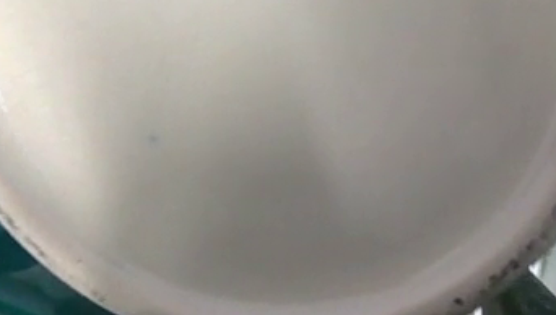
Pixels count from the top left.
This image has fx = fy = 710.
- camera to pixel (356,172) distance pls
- I'd say 82 mm.
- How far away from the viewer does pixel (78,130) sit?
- 90 mm.
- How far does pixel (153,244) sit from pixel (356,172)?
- Close to 26 mm.
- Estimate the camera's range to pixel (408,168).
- About 80 mm from the camera.
